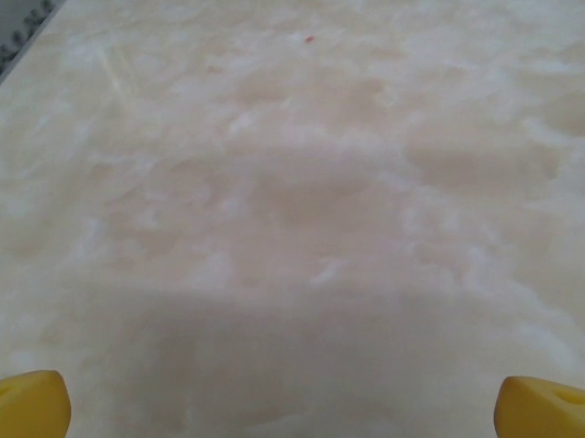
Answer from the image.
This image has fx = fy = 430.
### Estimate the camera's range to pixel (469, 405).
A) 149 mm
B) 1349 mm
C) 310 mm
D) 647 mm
A

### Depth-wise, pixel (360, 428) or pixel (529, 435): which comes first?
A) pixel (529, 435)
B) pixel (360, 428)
A

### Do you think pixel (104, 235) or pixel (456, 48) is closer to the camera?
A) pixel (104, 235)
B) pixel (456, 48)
A

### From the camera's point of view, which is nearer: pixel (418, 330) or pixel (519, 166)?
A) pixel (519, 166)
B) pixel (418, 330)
B

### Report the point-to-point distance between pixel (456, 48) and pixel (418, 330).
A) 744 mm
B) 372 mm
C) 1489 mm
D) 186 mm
D

